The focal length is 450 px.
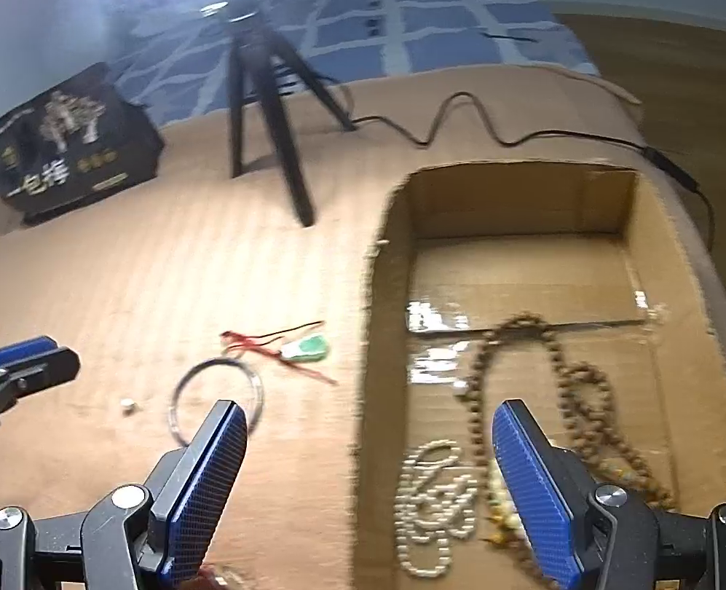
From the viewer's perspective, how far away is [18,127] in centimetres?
39.1

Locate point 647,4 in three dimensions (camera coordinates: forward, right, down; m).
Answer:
(1.157, 1.061, -1.086)

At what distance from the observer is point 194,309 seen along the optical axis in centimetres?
33.5

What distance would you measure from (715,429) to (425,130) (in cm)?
35.2

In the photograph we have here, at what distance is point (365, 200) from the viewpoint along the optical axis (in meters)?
0.369

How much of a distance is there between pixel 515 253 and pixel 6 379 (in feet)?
1.034

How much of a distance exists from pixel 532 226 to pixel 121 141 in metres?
0.423

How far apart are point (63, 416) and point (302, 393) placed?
21.2cm

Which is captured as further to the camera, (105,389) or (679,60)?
(679,60)

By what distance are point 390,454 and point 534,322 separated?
0.116 metres

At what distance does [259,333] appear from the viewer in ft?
1.013

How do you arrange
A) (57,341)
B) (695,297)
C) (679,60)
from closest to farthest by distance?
1. (695,297)
2. (57,341)
3. (679,60)

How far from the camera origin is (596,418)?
8.46 inches

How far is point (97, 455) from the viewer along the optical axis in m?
0.273

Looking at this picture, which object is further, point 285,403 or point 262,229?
point 262,229

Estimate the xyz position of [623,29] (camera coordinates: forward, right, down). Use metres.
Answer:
(1.153, 0.897, -0.915)

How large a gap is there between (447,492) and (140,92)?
79.5 cm

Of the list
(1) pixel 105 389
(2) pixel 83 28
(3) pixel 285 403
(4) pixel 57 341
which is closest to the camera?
(3) pixel 285 403

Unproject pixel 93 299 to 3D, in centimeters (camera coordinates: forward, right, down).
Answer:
(37.0, -25.5, 0.5)

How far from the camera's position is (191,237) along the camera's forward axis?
0.386 m

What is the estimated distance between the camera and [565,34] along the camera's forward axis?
1.708 feet

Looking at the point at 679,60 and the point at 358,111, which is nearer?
the point at 358,111

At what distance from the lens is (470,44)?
0.532 m
